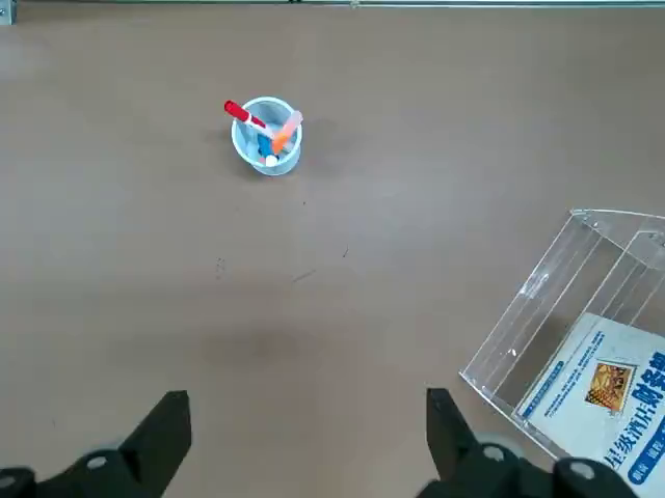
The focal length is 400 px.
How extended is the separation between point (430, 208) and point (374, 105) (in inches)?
7.13

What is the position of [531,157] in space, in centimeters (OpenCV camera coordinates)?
(31.0, -14.7, 62.7)

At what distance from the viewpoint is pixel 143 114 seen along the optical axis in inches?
24.09

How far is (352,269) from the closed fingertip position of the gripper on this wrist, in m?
0.473

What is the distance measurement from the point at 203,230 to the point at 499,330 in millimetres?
489

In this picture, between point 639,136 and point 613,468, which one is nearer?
point 613,468

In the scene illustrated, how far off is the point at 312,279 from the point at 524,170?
1.224 feet

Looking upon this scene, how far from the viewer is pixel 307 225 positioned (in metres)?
0.623

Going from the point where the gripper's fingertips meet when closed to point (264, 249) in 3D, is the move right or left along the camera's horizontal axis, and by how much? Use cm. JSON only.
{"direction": "left", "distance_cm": 9.9}

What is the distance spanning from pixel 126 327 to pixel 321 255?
0.323 m

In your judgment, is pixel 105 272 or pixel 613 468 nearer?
pixel 613 468

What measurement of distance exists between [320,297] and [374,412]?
20.2 centimetres

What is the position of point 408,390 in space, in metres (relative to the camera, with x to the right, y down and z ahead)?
(0.118, 0.221, 0.634)

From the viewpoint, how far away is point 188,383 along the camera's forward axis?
62.6cm

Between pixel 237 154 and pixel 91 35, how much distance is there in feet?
0.930

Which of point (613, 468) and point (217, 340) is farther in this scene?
point (217, 340)

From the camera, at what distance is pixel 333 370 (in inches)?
24.82

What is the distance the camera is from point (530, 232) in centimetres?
63.1

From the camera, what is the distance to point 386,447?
636 millimetres

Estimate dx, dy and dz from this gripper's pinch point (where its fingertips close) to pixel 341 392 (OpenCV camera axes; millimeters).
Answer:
(20, 169, 476)

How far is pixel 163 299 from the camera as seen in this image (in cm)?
62.1

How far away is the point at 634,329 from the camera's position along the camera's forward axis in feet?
1.571

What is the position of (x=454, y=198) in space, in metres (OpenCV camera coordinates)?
(0.188, -0.081, 0.627)

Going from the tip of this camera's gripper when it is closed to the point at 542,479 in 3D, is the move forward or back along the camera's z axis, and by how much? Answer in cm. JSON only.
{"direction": "back", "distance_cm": 6.1}

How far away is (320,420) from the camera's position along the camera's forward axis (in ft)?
2.075
